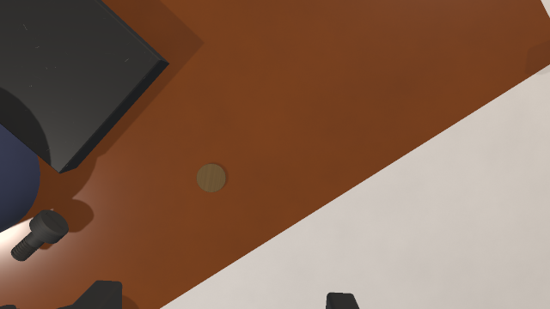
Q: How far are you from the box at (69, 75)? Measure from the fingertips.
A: The distance separating the box at (69, 75) from the fingertips is 7.4 in.
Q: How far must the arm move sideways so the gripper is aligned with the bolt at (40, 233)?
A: The off-center distance of the bolt at (40, 233) from the gripper centerline is 5.3 in to the left.
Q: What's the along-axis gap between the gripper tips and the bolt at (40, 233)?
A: Measured along the approach axis, the fingertips are short of the bolt at (40, 233) by 5.1 in.
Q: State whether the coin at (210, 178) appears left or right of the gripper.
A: In the photo, the coin at (210, 178) is found to the left of the gripper.
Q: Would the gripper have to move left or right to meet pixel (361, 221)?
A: The side of the gripper that pixel (361, 221) is on is the right.
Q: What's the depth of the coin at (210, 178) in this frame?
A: The depth of the coin at (210, 178) is 10.7 in.
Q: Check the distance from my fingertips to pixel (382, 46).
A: The gap from the gripper tips to pixel (382, 46) is around 8.2 in.
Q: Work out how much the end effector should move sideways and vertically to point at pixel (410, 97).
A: In the plane at right angles to the fingers, the tool must move to align with pixel (410, 97) by 4.5 in to the right and 2.7 in up.
